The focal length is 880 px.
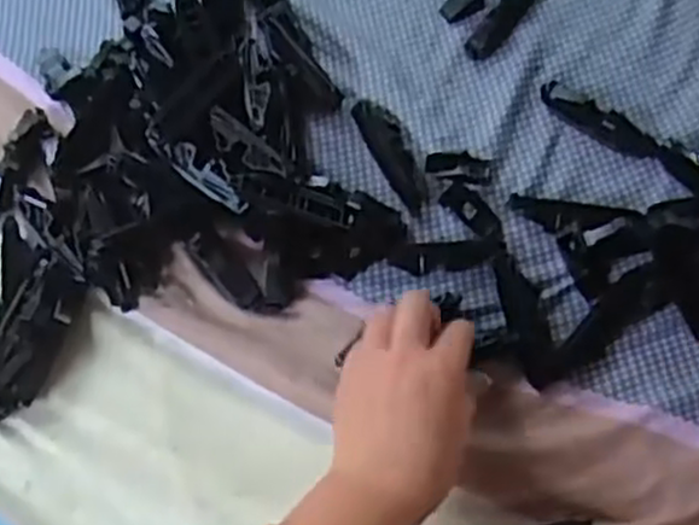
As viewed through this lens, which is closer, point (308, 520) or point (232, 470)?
point (308, 520)

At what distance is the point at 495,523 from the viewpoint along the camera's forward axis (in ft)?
1.60

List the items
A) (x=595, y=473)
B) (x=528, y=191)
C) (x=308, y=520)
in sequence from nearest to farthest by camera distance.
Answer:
(x=308, y=520) → (x=595, y=473) → (x=528, y=191)

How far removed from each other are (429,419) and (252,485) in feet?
0.41

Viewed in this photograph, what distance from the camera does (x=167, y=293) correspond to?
54.7 cm

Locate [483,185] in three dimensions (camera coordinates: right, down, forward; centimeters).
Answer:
(8.5, -4.9, 55.6)

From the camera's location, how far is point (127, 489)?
1.666ft

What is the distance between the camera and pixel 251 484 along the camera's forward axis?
502mm

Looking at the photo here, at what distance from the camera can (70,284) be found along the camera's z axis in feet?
1.77

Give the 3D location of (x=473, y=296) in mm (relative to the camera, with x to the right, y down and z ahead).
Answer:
(76, 21, 537)

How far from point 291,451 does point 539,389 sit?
0.486 feet

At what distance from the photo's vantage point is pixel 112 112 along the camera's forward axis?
0.56m

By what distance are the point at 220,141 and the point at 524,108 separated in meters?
0.20

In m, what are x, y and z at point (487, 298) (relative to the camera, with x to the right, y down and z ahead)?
(0.084, 0.022, 0.536)

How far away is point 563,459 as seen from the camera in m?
0.50

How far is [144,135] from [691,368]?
0.36 m

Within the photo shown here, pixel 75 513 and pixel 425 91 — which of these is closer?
pixel 75 513

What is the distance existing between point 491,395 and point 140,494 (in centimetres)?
20.9

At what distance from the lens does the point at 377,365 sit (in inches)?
17.86

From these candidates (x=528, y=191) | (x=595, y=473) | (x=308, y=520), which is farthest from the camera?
(x=528, y=191)

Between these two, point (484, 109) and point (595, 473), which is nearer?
point (595, 473)

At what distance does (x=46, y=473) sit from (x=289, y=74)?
0.29 metres

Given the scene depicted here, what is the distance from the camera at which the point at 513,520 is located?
19.27 inches
